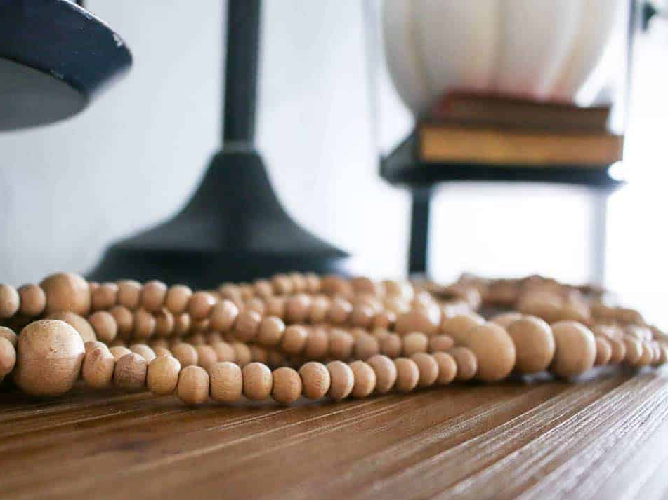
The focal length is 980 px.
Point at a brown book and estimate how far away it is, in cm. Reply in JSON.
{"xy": [515, 146], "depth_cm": 82.4}
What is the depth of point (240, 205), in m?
0.868
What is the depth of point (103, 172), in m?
0.973
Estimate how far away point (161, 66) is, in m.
1.025
